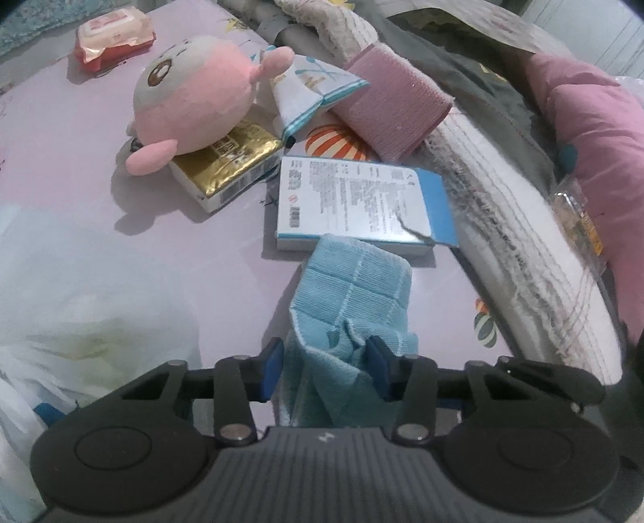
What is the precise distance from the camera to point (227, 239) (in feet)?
0.65

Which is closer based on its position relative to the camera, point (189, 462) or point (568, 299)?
point (189, 462)

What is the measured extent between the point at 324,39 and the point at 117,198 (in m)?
0.27

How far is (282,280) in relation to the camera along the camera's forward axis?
19.6 centimetres

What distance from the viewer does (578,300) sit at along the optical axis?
206 millimetres

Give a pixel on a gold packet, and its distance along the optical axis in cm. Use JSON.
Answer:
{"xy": [229, 165], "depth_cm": 19.2}

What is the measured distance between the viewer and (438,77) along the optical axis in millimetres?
263

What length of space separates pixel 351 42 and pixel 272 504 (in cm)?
35.5

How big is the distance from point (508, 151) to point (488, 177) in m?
0.06

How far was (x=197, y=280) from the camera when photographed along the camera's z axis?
0.604 ft

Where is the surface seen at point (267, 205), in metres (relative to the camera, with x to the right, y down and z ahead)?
(-0.042, -0.051, 0.215)

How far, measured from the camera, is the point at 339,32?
0.25m

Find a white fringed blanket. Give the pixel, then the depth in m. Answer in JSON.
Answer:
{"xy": [523, 225], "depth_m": 0.221}

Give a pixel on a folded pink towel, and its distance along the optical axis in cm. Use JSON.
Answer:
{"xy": [395, 108], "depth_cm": 22.2}

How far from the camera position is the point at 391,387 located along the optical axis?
0.10m

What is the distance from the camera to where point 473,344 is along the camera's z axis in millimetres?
210

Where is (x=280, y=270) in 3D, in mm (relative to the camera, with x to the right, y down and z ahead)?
(-29, -3, 199)

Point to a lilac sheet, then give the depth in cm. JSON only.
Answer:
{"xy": [231, 278], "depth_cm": 19.0}

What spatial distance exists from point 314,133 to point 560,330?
0.914ft

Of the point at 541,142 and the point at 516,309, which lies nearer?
the point at 516,309

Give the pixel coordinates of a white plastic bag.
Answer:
(81, 342)

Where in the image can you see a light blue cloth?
(354, 290)

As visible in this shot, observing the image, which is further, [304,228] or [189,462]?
[304,228]
